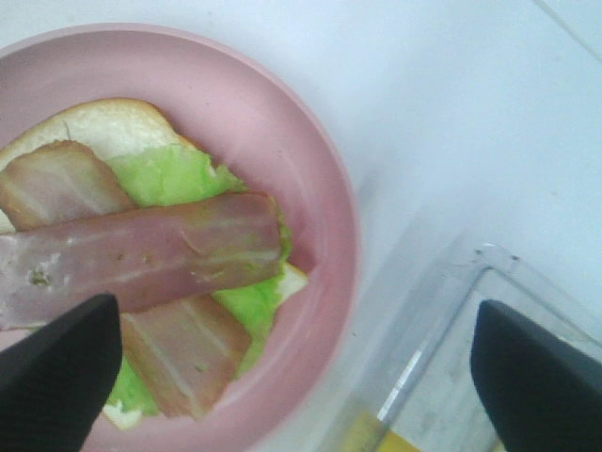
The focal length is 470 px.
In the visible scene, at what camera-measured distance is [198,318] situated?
211mm

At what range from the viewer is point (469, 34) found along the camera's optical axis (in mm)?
268

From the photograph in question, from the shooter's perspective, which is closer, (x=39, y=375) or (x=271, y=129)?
(x=39, y=375)

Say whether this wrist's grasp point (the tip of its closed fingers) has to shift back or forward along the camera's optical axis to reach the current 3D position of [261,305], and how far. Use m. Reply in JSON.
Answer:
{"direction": "forward", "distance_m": 0.101}

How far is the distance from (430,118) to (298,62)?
0.080m

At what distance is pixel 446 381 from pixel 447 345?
22mm

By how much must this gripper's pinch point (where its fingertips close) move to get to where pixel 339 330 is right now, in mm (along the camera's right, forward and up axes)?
(18, 108, -28)

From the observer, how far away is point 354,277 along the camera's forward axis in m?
0.227

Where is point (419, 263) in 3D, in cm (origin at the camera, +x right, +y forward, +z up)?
(6.8, 26.8, -3.1)

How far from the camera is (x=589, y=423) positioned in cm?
7.9

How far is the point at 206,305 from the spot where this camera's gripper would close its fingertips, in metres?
0.102

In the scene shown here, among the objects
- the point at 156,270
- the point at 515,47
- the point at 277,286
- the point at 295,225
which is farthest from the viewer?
the point at 515,47

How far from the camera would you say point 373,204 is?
10.22 inches

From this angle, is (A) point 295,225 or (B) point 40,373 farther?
(A) point 295,225

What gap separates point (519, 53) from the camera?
0.905 feet

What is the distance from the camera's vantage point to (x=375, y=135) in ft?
0.845

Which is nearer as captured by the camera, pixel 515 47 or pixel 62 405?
pixel 62 405

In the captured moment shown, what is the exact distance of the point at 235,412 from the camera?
9.27 inches

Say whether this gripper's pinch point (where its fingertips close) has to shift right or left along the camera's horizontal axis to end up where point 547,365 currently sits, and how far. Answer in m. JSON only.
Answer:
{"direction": "right", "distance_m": 0.047}

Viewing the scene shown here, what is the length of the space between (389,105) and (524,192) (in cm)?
9.9

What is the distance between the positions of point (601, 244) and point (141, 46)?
28.9cm

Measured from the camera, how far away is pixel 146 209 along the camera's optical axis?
20.0cm

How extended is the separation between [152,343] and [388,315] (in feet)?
0.422

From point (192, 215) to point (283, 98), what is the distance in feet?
0.221

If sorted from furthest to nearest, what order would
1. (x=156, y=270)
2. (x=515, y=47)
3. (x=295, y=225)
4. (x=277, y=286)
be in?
(x=515, y=47), (x=295, y=225), (x=277, y=286), (x=156, y=270)

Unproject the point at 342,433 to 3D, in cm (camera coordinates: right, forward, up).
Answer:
(2.3, 26.3, -12.4)

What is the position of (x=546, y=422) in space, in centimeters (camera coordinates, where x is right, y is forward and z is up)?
(4.7, 9.2, -4.1)
